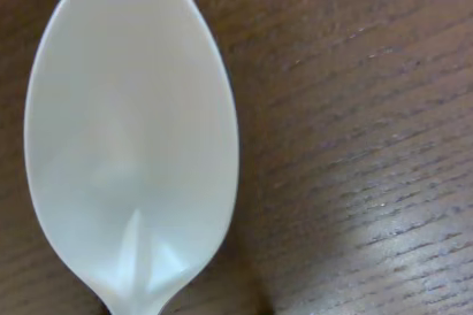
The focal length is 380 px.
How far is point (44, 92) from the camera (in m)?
0.07
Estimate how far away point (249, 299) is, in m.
0.09
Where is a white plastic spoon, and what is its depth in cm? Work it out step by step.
Location: (132, 147)
Opposite edges: (35, 206), (233, 206)
Size in the image = 233 - 35 = 198 px
True size ≈ 4.1 cm
Distance = focal length × true size / size in the image = 380 × 4.1 / 198 = 7.9 cm
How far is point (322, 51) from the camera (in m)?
0.07
